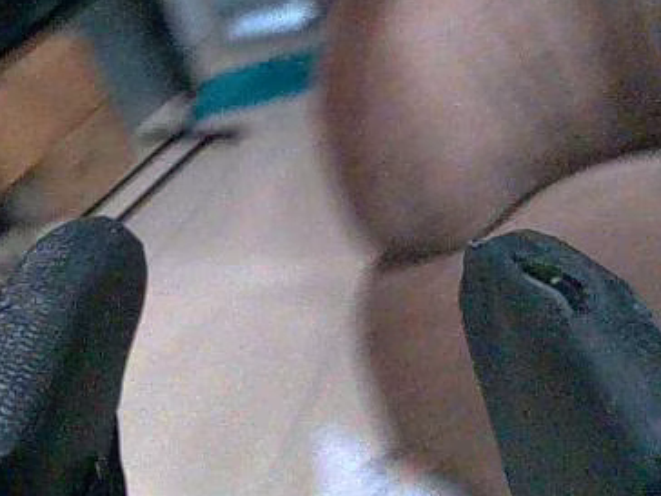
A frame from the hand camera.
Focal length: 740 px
What's the as-the-crow-flies distance from point <449, 66> to point <338, 49>? [cm] Digits only.
Answer: 11.9
How far from the camera would you say point <625, 75> is? [cm] Digits only.
Answer: 85.0
Give an estimate of the distance between point <335, 51> and point <522, 160>. [cm] Digits only.
Answer: 25.1
what is distance of point <449, 66> to the camera
[cm] Digits only.
Answer: 80.2
Distance of point <380, 353> from the lens? [cm] Digits only.
Answer: 76.3
how far is point <380, 353> from point <625, 75> in real life
[cm] Digits only.
Answer: 41.3
